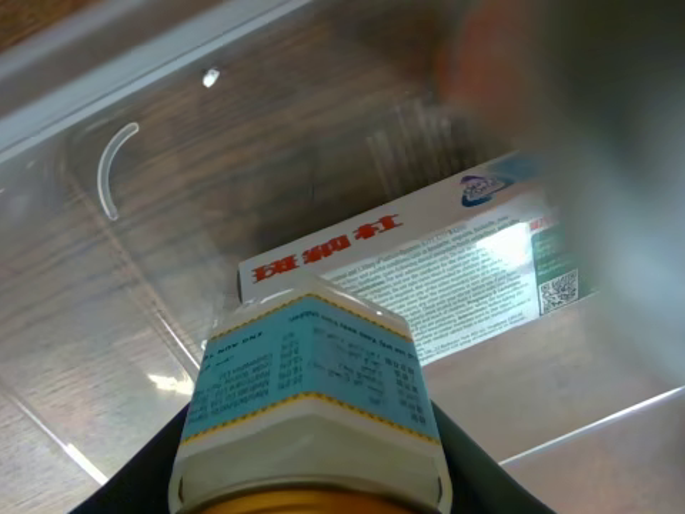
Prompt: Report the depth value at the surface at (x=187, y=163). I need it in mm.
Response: 141 millimeters

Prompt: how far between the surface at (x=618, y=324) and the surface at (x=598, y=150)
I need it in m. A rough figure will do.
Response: 0.09 meters

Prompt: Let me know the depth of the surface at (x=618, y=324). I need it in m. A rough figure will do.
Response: 0.21 meters

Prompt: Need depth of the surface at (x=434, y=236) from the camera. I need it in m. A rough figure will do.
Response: 0.13 meters

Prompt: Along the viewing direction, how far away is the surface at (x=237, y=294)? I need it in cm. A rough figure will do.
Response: 17 centimeters

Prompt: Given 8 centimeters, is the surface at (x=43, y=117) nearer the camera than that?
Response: no

